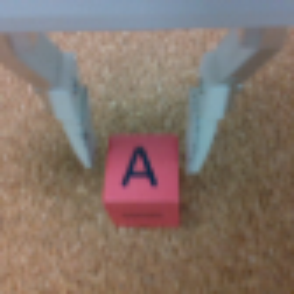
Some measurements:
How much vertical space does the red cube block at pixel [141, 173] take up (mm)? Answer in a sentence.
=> I'd say 36 mm.
